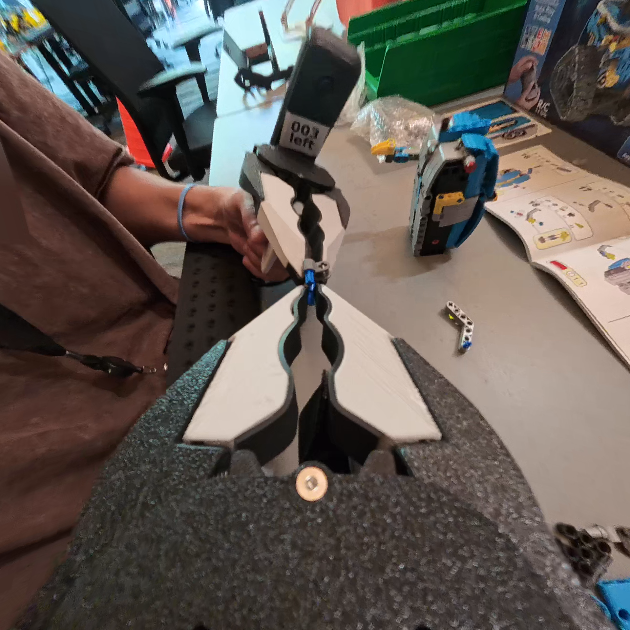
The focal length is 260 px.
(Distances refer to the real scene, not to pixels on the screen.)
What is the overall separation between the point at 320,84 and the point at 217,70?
3661 mm

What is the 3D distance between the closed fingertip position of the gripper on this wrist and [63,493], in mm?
251

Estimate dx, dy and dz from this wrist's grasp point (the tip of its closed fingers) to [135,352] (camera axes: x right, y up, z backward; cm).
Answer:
(-21.0, -5.9, -15.8)

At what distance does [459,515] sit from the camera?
4.7 centimetres

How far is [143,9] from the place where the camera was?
9.904ft

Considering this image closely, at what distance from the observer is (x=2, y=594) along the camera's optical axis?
0.16 m

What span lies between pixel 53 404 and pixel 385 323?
0.30 metres

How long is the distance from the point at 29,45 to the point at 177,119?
103.10 inches

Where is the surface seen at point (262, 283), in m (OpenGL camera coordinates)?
(-0.064, 0.038, -0.325)

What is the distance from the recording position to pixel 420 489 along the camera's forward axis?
51mm

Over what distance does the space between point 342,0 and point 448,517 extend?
1081mm

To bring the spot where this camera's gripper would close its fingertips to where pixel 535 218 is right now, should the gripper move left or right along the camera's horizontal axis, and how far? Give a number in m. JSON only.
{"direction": "right", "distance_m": 0.240}

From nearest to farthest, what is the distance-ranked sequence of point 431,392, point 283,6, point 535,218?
point 431,392 → point 535,218 → point 283,6

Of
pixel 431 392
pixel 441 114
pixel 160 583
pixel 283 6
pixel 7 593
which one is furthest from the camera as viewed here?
pixel 283 6

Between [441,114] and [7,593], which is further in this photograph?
[441,114]

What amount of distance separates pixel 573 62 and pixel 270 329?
52.8 centimetres

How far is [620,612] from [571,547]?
31 mm

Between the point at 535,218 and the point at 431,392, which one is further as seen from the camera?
the point at 535,218

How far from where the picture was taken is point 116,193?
349mm

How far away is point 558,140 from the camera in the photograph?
367 mm

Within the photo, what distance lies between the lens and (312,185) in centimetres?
22.2

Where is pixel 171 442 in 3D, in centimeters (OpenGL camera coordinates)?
(-3.4, -3.0, -6.3)

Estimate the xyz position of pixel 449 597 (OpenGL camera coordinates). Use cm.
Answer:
(2.0, -4.1, -3.9)

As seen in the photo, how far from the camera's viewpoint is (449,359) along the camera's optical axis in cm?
24.2

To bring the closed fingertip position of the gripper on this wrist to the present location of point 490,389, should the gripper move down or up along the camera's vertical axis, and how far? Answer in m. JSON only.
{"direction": "down", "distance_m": 0.078}

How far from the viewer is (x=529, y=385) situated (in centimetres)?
21.9

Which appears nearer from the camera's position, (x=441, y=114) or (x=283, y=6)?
(x=441, y=114)
